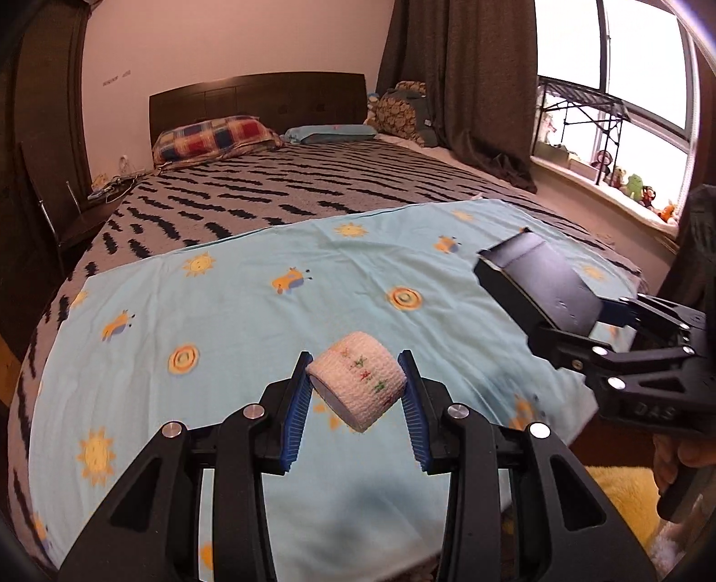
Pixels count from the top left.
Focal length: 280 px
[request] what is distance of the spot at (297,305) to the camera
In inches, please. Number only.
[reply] 14.0
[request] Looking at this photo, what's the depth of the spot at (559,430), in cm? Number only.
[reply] 22.3
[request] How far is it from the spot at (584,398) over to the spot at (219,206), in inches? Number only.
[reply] 34.0
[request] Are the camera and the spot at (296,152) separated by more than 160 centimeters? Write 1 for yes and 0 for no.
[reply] 0
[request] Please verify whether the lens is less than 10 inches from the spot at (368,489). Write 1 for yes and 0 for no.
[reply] 1
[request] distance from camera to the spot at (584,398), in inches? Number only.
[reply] 9.7
